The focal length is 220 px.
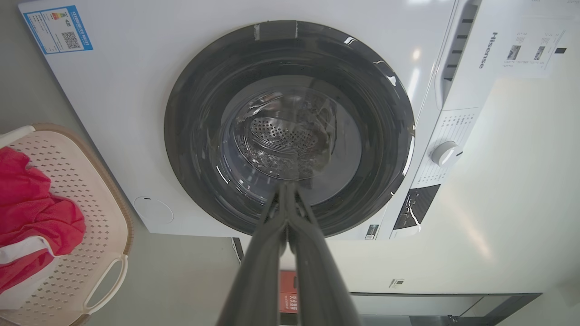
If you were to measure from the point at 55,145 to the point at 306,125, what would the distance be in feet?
1.416

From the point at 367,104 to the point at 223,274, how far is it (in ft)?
4.298

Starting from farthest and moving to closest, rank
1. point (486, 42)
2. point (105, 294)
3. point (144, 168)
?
point (144, 168) → point (105, 294) → point (486, 42)

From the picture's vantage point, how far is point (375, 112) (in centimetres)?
37.9

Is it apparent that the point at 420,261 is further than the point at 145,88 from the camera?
Yes

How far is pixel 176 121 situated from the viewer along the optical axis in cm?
40.4

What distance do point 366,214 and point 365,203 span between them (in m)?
0.031

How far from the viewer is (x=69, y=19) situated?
0.342 metres

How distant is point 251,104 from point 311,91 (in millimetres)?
116

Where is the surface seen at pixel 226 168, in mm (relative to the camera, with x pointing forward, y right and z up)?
(496, -138, -25)

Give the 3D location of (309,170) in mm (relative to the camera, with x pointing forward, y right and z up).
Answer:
(529, 49, -32)

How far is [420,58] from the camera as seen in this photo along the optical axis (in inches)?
13.61

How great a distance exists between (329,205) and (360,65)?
12.46 inches

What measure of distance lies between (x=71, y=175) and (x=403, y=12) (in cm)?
60.7

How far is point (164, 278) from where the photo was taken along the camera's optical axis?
776 mm

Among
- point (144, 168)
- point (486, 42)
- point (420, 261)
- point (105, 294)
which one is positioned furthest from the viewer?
point (420, 261)

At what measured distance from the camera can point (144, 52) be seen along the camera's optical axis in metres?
0.364

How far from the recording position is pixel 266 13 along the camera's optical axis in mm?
314

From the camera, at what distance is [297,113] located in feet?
1.465

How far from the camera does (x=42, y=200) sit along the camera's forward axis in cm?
36.2

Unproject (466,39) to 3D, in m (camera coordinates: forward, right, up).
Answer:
(0.328, 0.274, 0.182)

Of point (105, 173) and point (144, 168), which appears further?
point (144, 168)
